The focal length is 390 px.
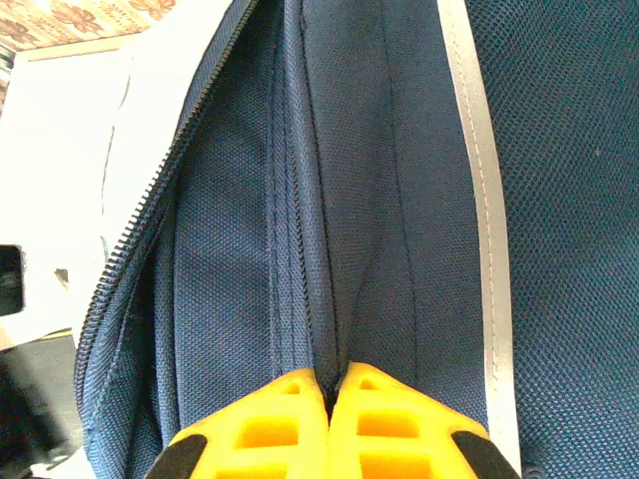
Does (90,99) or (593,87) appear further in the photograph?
(90,99)

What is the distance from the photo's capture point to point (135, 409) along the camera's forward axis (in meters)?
0.110

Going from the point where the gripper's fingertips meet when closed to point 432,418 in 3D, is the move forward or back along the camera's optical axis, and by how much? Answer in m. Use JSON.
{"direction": "back", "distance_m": 0.027}

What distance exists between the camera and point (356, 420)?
6.8 cm

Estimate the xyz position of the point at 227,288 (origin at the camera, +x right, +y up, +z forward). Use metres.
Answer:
(-0.027, -0.014, 0.112)

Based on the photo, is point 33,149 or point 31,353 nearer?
point 31,353

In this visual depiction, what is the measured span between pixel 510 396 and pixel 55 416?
0.739ft

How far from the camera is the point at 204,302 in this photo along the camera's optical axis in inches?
4.40

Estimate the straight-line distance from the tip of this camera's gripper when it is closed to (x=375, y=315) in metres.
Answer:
0.025

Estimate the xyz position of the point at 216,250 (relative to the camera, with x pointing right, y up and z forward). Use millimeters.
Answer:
(-31, -3, 113)

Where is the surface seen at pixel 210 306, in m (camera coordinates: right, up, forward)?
(-0.032, -0.019, 0.111)

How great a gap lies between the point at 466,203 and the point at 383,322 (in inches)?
1.66

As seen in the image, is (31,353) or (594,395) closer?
(594,395)

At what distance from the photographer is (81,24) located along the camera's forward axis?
0.555 meters

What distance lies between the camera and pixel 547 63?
11.2 cm

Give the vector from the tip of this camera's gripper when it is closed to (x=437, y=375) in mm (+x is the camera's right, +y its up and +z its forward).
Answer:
(32, -4, 19)

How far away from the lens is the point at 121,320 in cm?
10.3

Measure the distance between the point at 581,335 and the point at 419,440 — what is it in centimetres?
7.5

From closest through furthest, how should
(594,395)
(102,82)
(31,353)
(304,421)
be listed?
(304,421)
(594,395)
(31,353)
(102,82)

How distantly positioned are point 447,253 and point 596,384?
0.176 ft

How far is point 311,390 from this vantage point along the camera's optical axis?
0.078 meters

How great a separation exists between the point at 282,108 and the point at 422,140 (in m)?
0.043

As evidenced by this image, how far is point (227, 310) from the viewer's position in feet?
0.363

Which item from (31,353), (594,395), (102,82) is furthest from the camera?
(102,82)

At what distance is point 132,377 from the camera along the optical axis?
10.9cm

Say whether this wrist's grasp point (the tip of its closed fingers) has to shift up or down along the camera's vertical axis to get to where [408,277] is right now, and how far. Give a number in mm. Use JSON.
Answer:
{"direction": "up", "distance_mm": 24}

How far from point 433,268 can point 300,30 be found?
0.241 ft
